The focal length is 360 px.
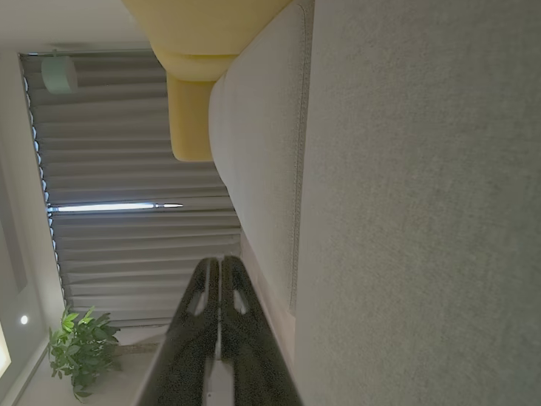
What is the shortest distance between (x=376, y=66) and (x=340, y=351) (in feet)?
0.662

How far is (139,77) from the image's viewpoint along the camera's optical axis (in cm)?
341.3

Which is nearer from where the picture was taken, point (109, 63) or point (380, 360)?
point (380, 360)

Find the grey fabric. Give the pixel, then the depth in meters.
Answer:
(482, 239), 0.157 meters

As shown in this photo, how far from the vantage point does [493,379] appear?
149 mm

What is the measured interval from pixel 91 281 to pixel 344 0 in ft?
13.771

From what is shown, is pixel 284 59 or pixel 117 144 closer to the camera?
pixel 284 59

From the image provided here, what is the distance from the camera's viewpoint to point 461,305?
0.166 m

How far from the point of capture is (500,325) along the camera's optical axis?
0.148 meters

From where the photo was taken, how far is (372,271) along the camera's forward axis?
0.782 feet

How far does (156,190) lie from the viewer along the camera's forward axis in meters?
3.696

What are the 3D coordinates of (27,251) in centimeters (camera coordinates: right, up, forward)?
(-256.0, -50.1, 348.4)

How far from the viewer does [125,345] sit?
3.367m

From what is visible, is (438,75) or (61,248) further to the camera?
(61,248)

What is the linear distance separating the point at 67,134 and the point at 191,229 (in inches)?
61.53

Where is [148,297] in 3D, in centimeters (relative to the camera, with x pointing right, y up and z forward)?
(-140.3, -108.6, 396.2)

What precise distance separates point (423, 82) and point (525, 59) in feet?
0.184

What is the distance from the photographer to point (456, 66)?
0.569 ft
